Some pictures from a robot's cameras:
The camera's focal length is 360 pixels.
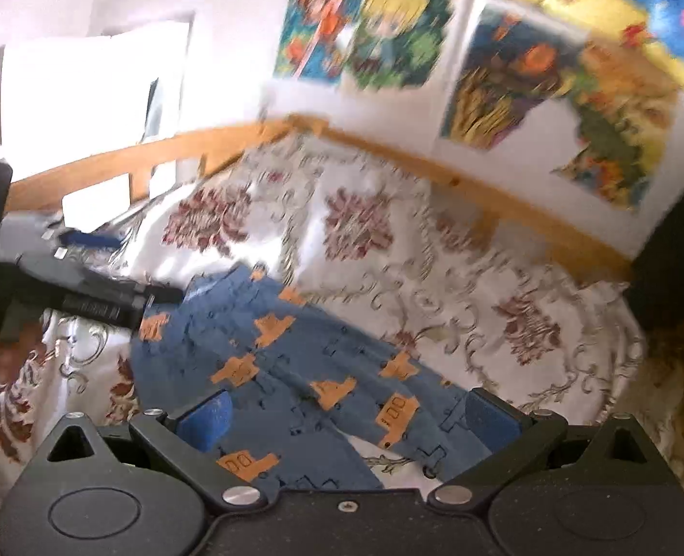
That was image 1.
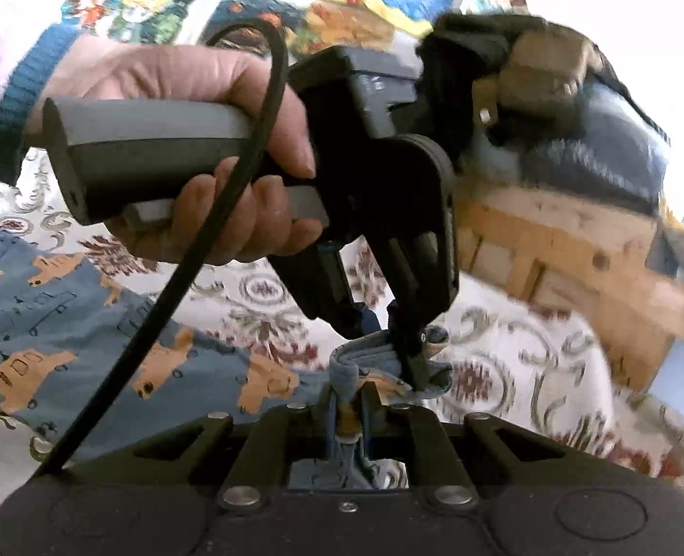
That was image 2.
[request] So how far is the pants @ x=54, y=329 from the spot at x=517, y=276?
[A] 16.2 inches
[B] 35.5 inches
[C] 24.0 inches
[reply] C
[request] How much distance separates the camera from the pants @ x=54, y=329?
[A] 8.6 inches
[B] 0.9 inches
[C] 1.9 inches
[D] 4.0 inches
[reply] A
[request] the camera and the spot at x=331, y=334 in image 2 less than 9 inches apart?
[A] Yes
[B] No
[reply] B
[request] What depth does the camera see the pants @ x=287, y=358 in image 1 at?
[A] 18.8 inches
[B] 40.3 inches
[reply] A
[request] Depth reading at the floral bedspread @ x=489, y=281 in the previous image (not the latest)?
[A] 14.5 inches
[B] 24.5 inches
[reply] B
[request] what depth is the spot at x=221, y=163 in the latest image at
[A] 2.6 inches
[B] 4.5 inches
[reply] B
